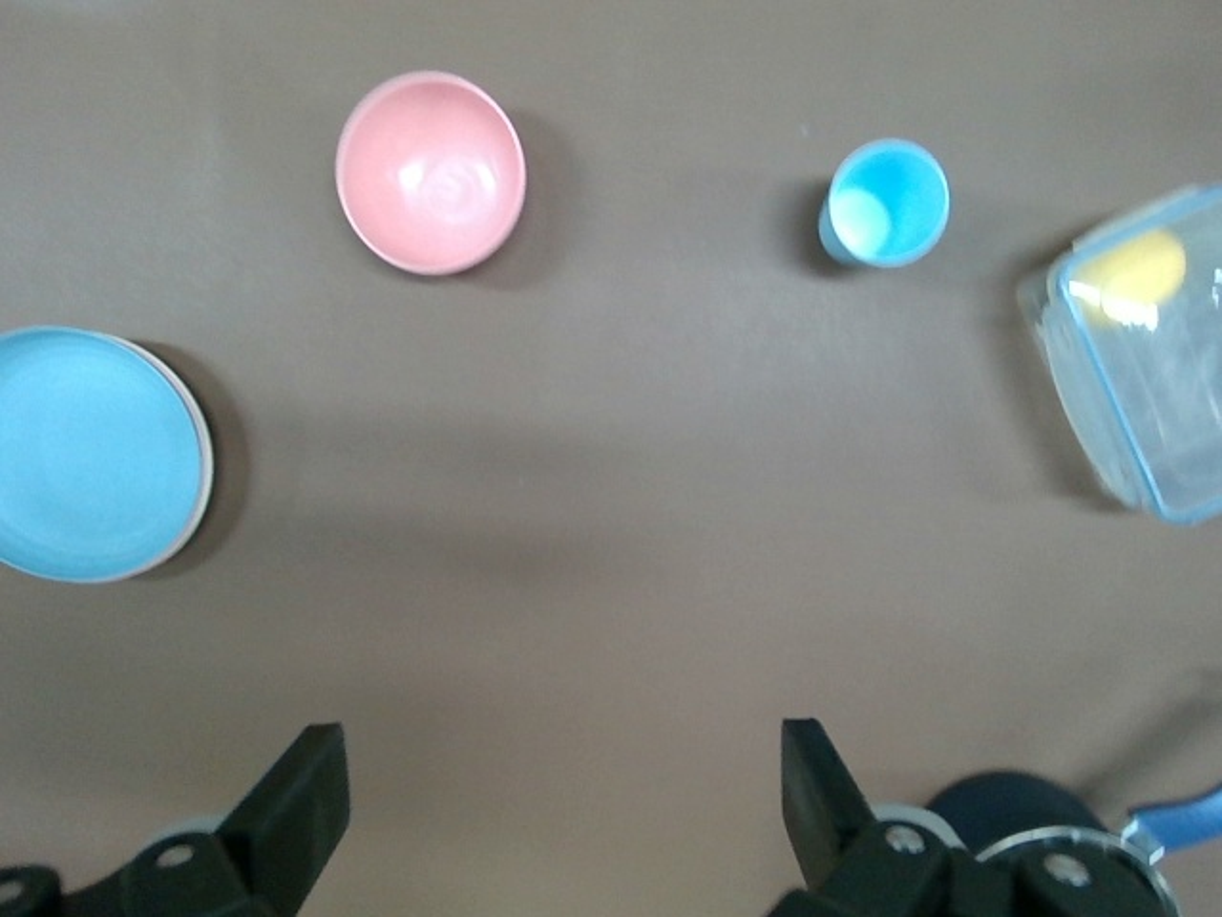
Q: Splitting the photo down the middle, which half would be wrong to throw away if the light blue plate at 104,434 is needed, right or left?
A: left
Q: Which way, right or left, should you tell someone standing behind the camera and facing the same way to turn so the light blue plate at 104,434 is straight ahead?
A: left
